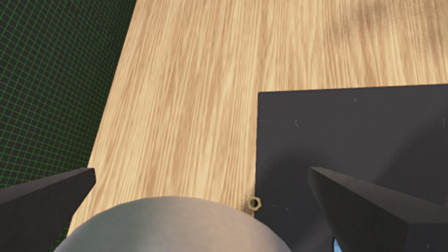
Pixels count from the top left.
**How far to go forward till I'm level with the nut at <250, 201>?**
about 114 millimetres

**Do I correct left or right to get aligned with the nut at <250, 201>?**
right

